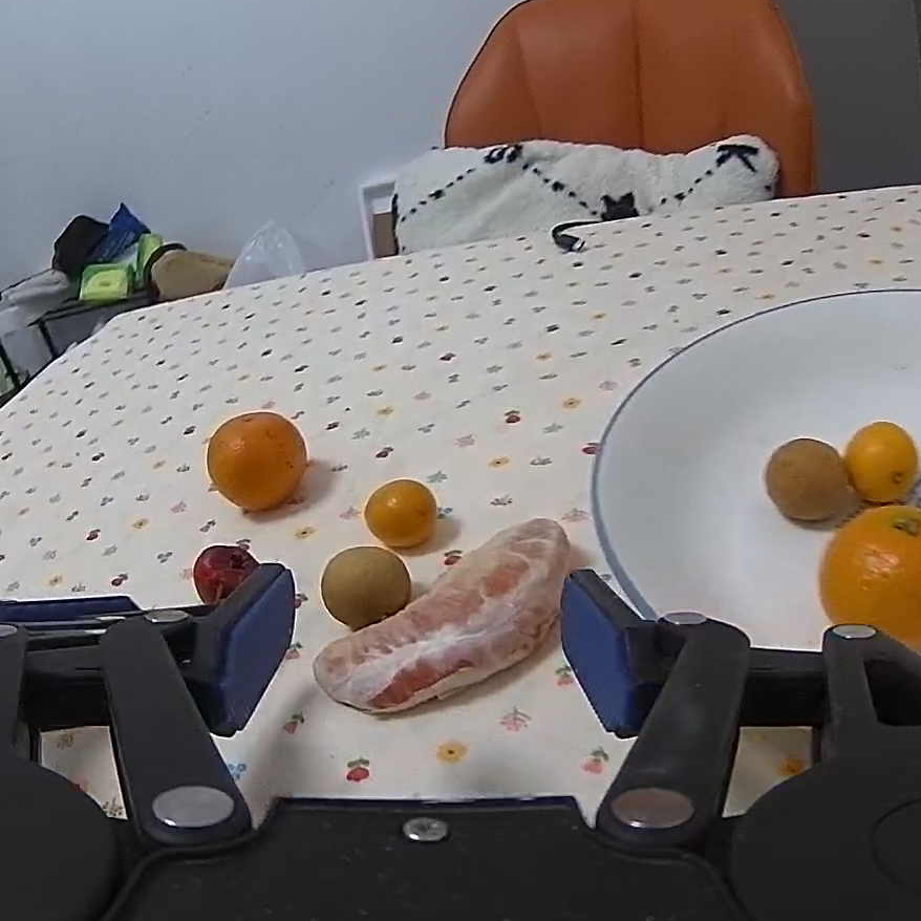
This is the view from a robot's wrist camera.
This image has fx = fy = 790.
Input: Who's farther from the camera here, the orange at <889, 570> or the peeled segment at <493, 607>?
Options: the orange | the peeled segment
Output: the peeled segment
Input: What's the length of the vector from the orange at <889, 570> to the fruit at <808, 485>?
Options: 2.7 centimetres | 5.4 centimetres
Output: 5.4 centimetres
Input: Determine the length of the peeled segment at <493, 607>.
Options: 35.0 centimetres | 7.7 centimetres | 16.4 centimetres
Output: 7.7 centimetres
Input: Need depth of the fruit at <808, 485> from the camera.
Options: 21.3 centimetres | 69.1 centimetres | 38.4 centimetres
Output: 21.3 centimetres
